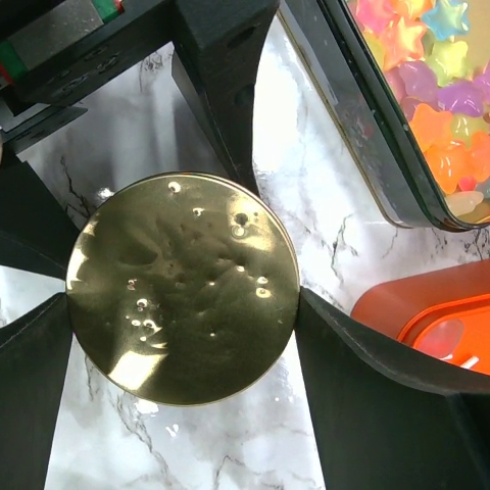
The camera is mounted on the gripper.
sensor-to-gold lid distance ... 0.137m
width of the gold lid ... 0.080m
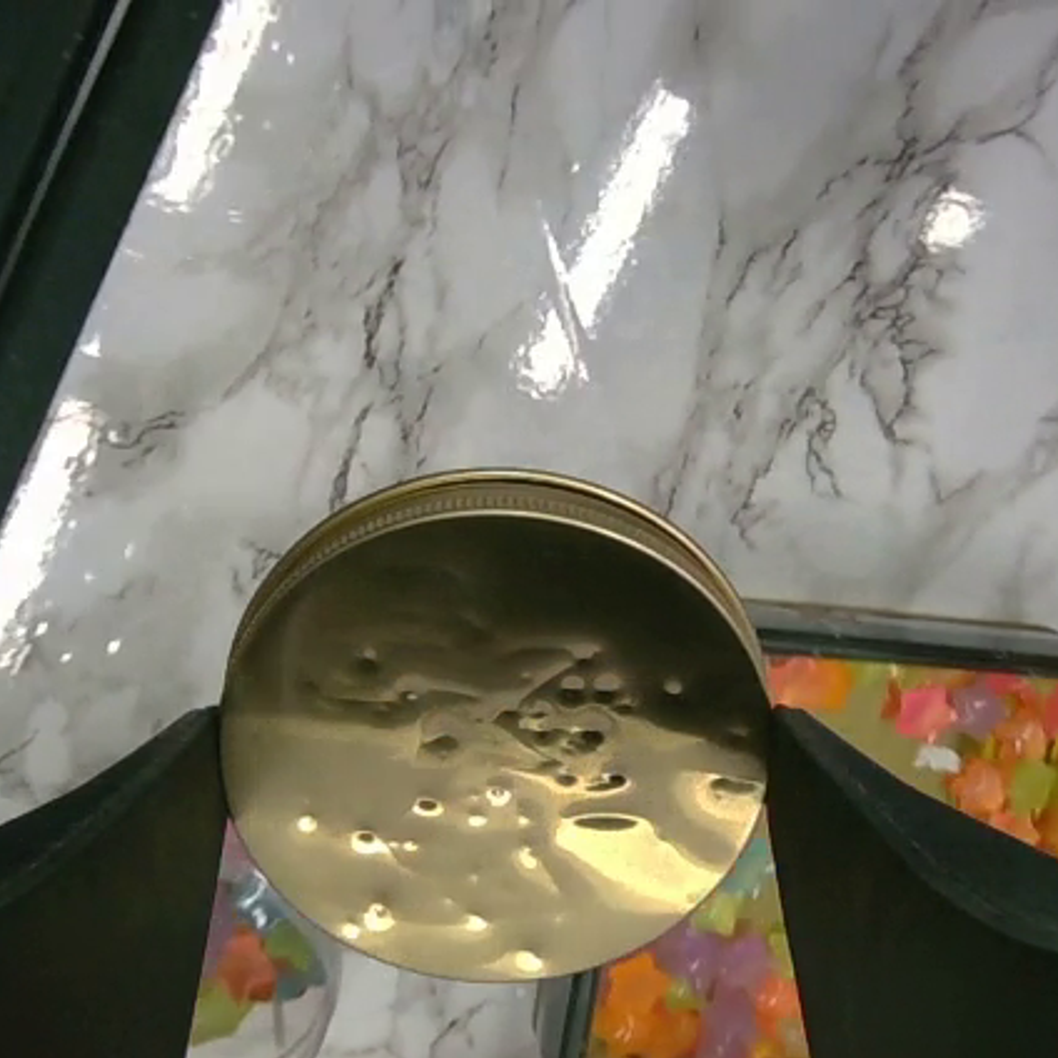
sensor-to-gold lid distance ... 0.141m
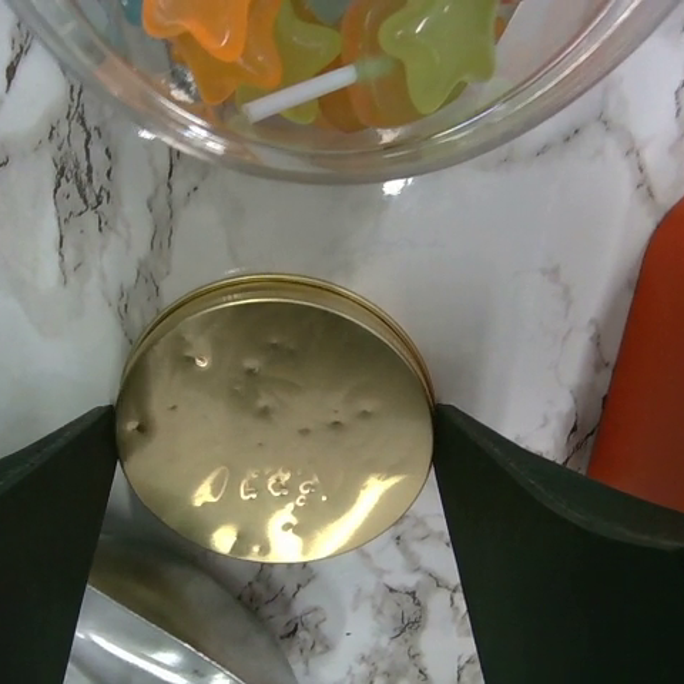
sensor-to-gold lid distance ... 0.135m
